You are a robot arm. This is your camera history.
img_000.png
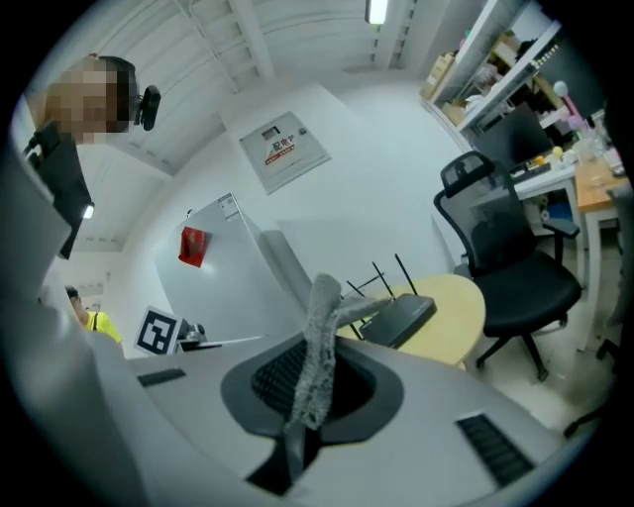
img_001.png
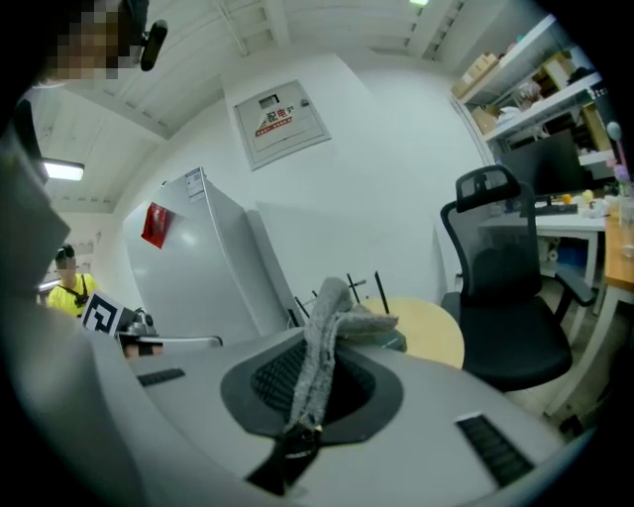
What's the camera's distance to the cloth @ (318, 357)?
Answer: About 7.9 centimeters
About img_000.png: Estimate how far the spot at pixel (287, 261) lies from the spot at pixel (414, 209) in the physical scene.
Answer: About 97.2 centimeters
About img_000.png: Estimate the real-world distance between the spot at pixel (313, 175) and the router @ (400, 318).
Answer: About 91.9 centimeters
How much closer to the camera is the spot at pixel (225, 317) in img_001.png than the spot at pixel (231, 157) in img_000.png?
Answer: 68.7 centimeters
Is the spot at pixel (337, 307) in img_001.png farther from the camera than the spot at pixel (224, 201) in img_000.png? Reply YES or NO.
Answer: NO
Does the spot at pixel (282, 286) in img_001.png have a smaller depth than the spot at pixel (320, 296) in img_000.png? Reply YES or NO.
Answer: NO
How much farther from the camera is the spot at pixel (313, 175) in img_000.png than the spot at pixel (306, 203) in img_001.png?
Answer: 14.9 centimeters
